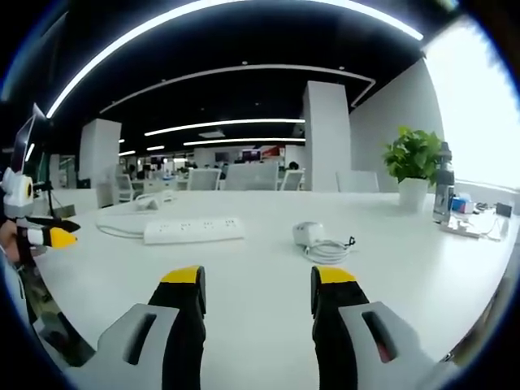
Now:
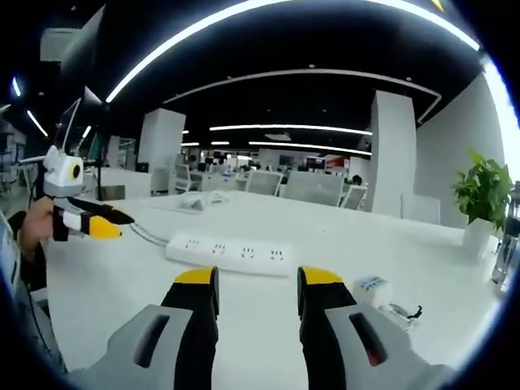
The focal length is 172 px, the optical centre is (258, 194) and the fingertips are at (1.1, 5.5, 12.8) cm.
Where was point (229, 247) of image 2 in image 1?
[193, 224]
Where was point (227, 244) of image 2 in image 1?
[191, 223]
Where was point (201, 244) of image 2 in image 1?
[170, 226]
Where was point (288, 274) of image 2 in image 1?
[243, 236]
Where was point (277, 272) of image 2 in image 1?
[234, 236]
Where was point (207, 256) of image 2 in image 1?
[178, 235]
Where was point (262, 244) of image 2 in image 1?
[218, 218]
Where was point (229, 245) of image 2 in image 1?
[193, 223]
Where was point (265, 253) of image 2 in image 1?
[221, 223]
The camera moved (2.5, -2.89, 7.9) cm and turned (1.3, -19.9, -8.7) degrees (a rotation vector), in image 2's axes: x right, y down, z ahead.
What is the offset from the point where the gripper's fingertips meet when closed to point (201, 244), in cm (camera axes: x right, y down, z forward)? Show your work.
In image 1: (170, 226)
Lens distortion: too large to triangulate
Depth by eye ~ 25.8 cm
Right of the camera ~ -9.3 cm
Down from the camera ~ 8.0 cm
From the fingertips = (right, down, depth) - fingertips = (-9.3, 8.0, 25.8) - (1.1, 5.5, 12.8) = (-10.4, 2.5, 13.0) cm
Is that point where the fingertips would close? no
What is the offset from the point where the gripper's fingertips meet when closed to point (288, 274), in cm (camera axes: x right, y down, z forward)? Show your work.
In image 1: (243, 236)
Lens distortion: too large to triangulate
Depth by eye ~ 24.0 cm
Right of the camera ~ 4.4 cm
Down from the camera ~ 12.3 cm
From the fingertips = (right, down, depth) - fingertips = (4.4, 12.3, 24.0) - (1.1, 5.5, 12.8) = (3.3, 6.8, 11.2) cm
Is that point where the fingertips would close? no
